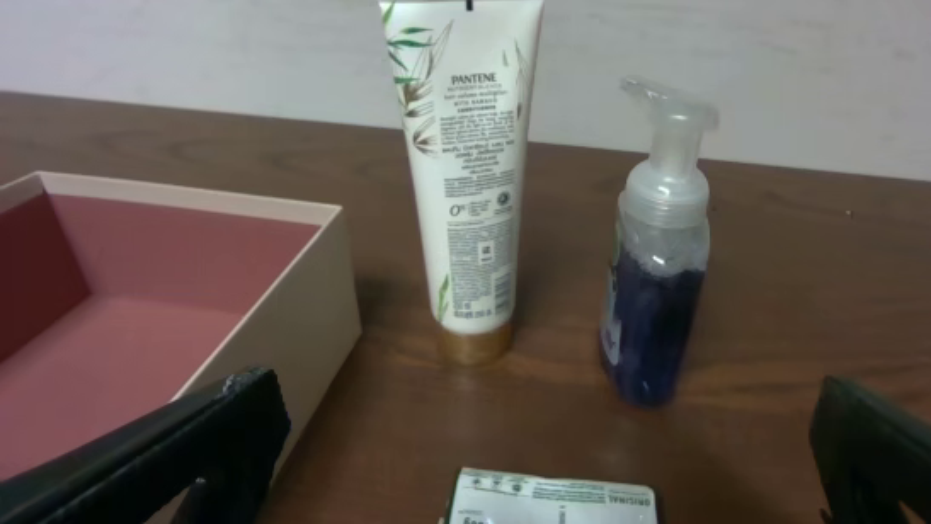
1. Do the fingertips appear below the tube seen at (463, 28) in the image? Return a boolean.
True.
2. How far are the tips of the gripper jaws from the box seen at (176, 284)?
34.4 centimetres.
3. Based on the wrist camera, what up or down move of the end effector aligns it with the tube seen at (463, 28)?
4.6 centimetres up.
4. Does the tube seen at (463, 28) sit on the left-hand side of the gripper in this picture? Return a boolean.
True
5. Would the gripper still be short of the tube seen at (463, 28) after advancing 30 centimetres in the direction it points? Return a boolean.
False
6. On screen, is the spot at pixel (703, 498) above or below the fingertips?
Below.
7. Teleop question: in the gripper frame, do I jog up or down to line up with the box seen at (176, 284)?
Down.
